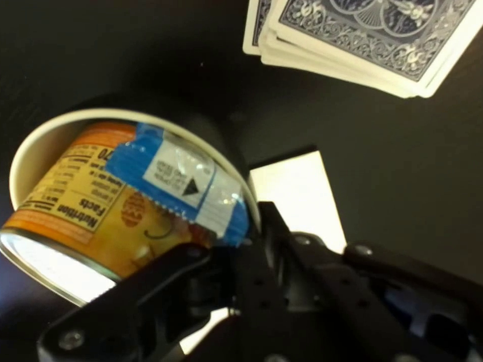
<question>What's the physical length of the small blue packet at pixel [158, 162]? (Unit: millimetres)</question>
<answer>53 mm</answer>
